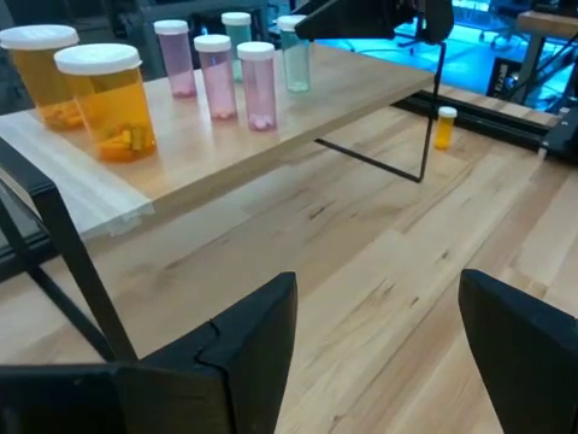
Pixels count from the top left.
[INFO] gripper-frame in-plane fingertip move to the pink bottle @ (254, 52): 73 mm to the left / 73 mm up
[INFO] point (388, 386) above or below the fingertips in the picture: below
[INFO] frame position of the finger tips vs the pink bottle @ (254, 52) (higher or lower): lower
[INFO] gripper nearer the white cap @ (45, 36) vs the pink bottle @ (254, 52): the pink bottle
